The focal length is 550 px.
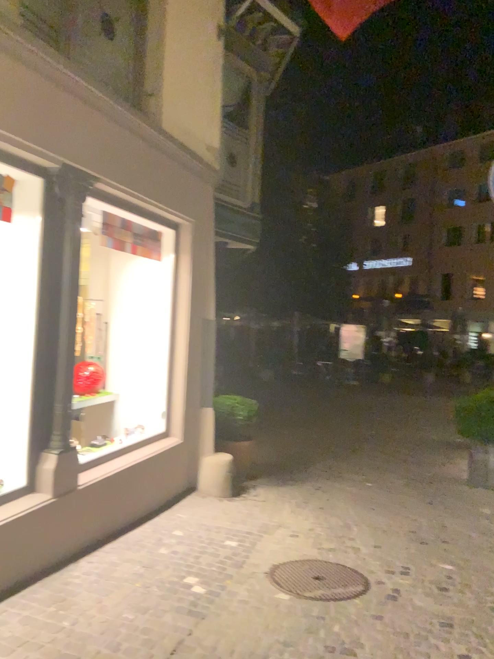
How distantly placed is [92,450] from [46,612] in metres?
1.34

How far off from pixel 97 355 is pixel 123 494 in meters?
1.23

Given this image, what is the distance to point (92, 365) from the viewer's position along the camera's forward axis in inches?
158

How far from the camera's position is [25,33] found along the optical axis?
3.23 meters

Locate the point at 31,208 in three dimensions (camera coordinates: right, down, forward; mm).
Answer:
(-1509, -798, 3844)

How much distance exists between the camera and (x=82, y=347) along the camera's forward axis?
394 centimetres

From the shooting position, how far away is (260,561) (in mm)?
4176

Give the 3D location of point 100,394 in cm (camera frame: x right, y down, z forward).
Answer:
(-109, 54, 411)

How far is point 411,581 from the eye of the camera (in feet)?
12.9

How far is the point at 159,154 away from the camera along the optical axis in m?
4.71

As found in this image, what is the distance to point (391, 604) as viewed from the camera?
354 cm

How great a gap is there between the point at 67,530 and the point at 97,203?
2.35 m

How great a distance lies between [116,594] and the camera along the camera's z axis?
3.45 m

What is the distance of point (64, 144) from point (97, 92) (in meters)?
0.57

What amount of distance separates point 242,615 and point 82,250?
2.63 m

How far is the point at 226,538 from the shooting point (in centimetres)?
463

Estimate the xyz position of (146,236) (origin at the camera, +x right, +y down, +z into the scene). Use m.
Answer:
(-0.90, -0.77, 4.97)
